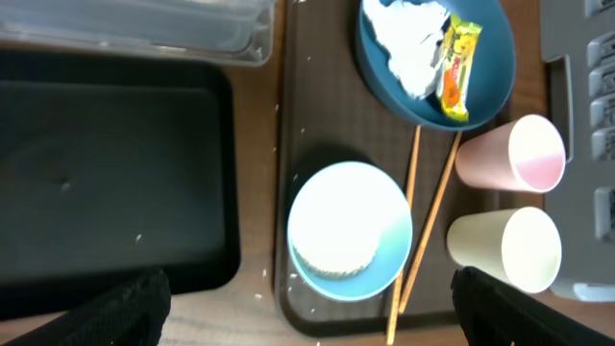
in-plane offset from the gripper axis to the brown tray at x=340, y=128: right 0.033 m, then down 0.031 m
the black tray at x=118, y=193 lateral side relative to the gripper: left
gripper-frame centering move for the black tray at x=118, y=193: left 0.161 m, then down 0.058 m
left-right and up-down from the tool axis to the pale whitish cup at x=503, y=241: right 0.173 m, then down 0.104 m
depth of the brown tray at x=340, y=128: 0.333 m
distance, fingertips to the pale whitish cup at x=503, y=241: 0.253 m
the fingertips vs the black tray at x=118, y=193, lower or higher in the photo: lower
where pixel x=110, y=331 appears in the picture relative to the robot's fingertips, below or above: below
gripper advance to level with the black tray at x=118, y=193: 0.157 m
